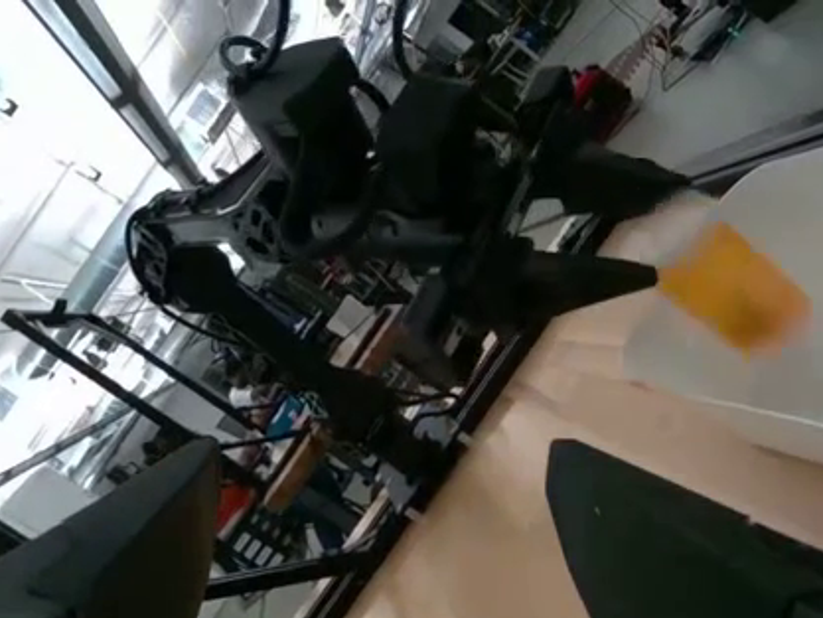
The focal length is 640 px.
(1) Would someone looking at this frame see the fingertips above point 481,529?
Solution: Yes.
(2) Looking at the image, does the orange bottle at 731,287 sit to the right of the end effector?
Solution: Yes.
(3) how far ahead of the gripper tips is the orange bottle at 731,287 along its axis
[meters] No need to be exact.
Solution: About 0.21 meters.
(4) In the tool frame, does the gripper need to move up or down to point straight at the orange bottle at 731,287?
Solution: Down.
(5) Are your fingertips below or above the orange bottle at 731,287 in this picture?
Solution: Below.
